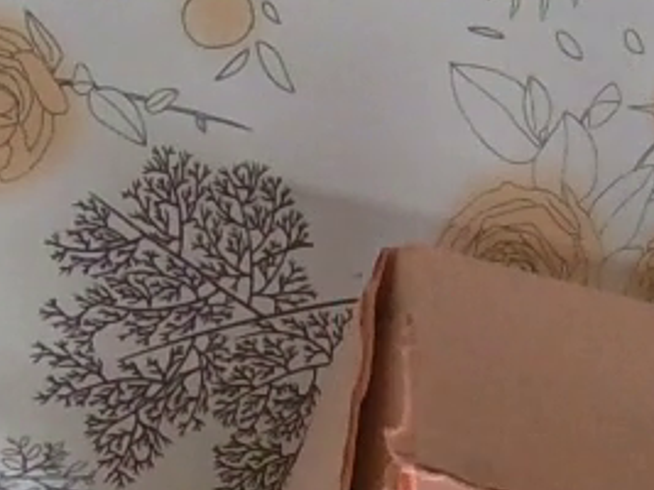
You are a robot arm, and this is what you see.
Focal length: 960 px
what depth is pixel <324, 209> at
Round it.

Approximately 17 centimeters.

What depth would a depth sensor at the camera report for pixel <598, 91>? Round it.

Somewhere near 19 centimeters.

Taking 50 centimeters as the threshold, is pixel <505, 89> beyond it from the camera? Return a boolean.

false

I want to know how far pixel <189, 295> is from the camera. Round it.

The depth is 17 centimeters.

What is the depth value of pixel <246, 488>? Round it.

Looks like 17 centimeters.

